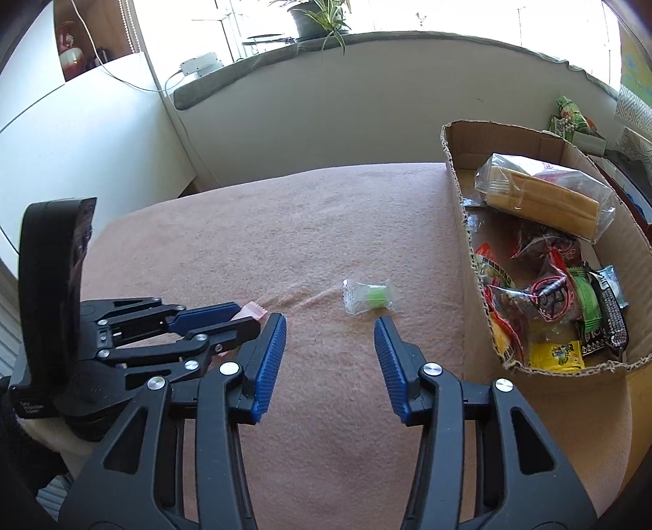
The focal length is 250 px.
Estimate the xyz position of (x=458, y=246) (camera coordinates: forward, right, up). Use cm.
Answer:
(18.8, 10.8, 0.9)

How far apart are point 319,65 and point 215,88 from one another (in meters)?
0.301

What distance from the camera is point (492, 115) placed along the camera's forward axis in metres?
0.501

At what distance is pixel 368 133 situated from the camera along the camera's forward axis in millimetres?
613

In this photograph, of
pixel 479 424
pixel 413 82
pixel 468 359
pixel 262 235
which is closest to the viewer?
pixel 479 424

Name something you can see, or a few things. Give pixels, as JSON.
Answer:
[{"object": "plant", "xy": [317, 16]}, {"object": "cardboard box", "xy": [455, 196]}]

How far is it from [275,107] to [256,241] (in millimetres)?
516

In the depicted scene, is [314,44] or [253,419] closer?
[253,419]

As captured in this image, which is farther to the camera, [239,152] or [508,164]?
[239,152]

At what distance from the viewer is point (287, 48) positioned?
0.455 m

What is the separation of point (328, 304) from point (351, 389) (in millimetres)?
65

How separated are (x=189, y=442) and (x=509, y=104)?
0.880m

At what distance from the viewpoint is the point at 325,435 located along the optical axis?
116mm

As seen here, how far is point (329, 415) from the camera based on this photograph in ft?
0.405

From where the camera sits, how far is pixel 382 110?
56.0 centimetres

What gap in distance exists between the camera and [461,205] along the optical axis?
129 millimetres

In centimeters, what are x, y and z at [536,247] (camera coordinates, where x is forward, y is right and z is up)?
(13.3, 14.9, 0.7)

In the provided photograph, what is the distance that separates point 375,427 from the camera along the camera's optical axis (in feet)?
0.374
